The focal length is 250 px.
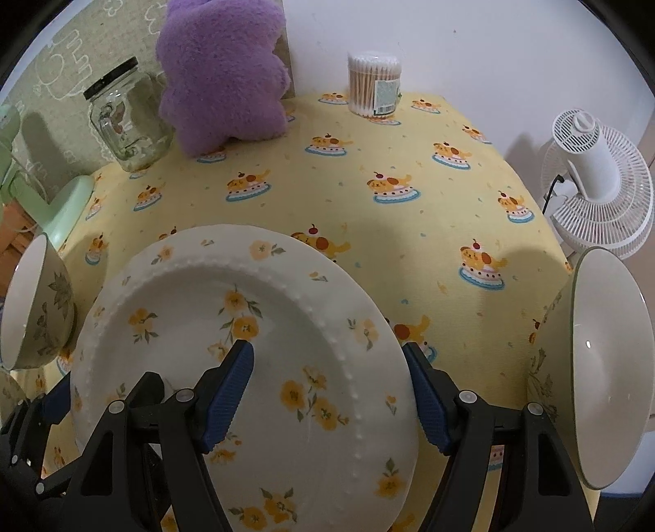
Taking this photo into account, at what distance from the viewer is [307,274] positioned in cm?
11.7

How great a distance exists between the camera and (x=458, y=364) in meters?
0.12

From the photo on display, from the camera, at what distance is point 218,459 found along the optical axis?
0.10m

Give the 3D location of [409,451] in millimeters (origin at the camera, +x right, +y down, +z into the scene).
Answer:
(33, 68, 80)

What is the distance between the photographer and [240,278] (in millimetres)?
122

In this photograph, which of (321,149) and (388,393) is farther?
(321,149)

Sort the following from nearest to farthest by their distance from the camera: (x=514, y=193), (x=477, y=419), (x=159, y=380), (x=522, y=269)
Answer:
(x=477, y=419), (x=159, y=380), (x=522, y=269), (x=514, y=193)

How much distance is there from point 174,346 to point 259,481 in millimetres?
91

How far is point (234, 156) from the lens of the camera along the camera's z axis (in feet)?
0.69

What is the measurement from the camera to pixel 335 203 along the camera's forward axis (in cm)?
17.5

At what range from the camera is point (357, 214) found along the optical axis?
0.17 meters

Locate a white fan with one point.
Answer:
[594,180]

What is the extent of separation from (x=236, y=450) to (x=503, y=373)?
15.8cm

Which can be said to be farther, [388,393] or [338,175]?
[338,175]

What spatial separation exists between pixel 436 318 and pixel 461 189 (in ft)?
0.39

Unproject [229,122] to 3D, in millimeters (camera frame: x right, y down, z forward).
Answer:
(-90, -147, 188)

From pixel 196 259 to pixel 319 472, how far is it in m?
0.12

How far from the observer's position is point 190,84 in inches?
5.91
